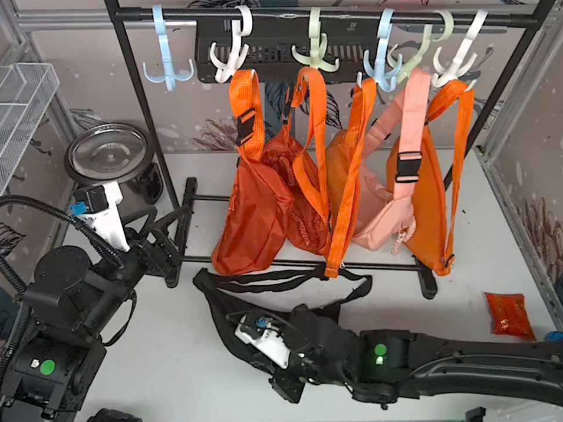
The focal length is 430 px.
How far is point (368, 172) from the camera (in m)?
1.060
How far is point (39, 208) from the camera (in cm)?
49.5
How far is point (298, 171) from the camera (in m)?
0.812
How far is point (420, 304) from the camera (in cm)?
94.7
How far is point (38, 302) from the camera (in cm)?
43.4
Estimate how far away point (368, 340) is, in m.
0.580
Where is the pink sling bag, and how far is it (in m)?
(387, 221), 0.857 m
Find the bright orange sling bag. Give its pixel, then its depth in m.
(435, 200), 0.895 m
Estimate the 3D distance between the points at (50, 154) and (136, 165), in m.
0.328
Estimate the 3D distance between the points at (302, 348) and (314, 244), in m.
0.413
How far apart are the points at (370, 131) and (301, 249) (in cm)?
30.4
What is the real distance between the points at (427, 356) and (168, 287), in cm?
60.9
